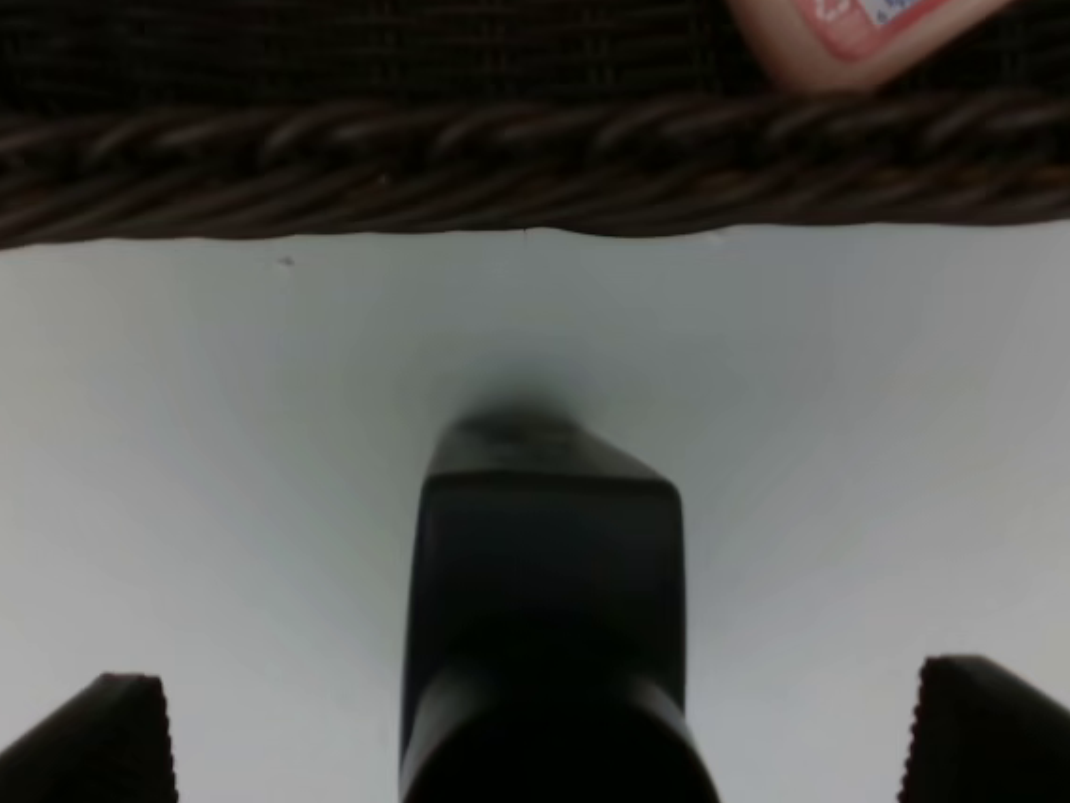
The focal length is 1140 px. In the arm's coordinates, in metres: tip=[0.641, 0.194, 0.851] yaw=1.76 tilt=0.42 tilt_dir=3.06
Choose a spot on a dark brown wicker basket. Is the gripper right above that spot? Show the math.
Dark brown wicker basket: pixel (89, 100)
Where the gripper would land: (546, 696)
Offset right in the image ~ -0.069 m
Offset up in the image ~ 0.088 m
Image right, in the arm's axes = (cos(yaw), sin(yaw)) = (cos(1.76), sin(1.76)) = (-0.188, 0.982)
Image up, in the arm's axes = (-sin(yaw), cos(yaw)) = (-0.982, -0.188)
Move = offset right * image right + offset up * image up = -0.069 * (-0.188, 0.982) + 0.088 * (-0.982, -0.188) = (-0.073, -0.084) m
Target = tip + move = (0.641, 0.194) + (-0.073, -0.084) = (0.568, 0.110) m
Distance to move = sqrt((-0.073)**2 + (-0.084)**2) = 0.111 m
Lined up (within 0.02 m)? 0.111 >= 0.02, so no
